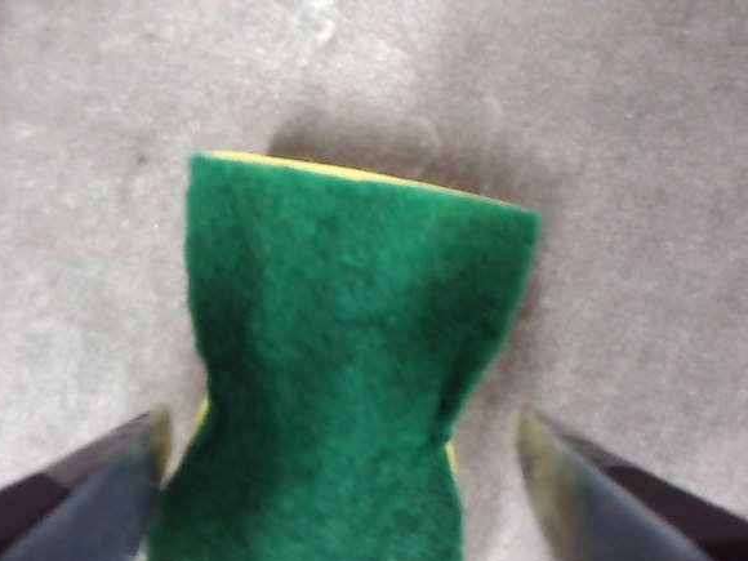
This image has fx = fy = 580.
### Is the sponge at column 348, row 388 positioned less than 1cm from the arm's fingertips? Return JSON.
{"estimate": false}

